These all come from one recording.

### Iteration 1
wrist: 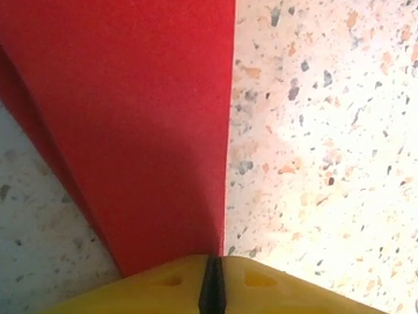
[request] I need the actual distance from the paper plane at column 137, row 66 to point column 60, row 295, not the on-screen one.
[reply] 4.2 cm
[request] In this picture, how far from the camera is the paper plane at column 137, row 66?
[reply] 7.2 cm

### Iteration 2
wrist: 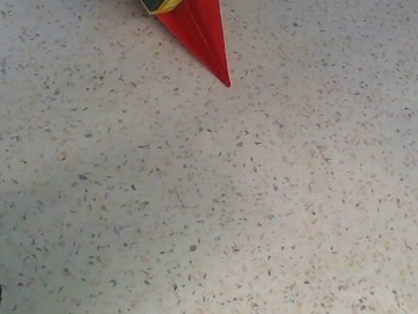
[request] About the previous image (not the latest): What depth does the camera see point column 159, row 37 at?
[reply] 7.3 cm
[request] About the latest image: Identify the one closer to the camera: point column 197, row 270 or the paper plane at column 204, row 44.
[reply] point column 197, row 270

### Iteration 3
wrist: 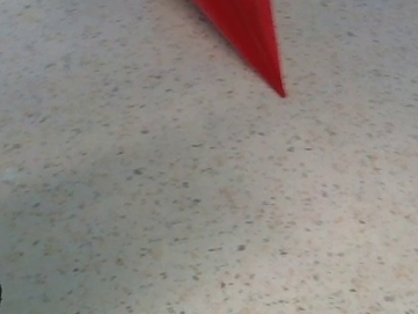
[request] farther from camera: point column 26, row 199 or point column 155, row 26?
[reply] point column 155, row 26
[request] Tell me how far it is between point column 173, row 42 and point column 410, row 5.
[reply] 19.7 cm
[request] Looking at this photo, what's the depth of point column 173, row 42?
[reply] 30.8 cm
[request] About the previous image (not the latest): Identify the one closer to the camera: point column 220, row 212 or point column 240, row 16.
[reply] point column 220, row 212
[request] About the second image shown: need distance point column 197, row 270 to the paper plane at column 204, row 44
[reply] 14.6 cm
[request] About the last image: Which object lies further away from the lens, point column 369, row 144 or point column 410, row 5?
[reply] point column 410, row 5
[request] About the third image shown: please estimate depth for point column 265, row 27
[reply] 30.3 cm
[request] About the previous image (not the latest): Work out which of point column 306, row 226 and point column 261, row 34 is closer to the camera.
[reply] point column 306, row 226
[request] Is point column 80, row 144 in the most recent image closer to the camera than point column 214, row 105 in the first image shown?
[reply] no
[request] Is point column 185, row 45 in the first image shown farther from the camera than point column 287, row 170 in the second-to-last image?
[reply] no
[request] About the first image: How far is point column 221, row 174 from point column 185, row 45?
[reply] 2.7 cm
